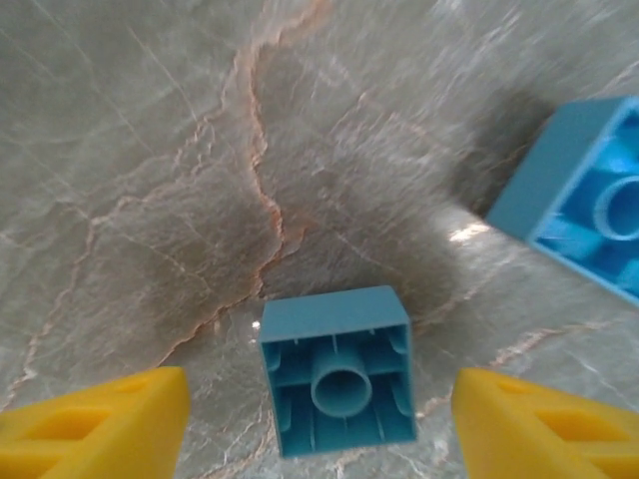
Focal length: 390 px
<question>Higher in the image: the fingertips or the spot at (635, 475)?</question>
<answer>the fingertips</answer>
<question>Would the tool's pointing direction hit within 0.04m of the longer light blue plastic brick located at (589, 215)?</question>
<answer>no</answer>
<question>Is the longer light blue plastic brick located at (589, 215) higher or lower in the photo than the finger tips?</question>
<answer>higher</answer>
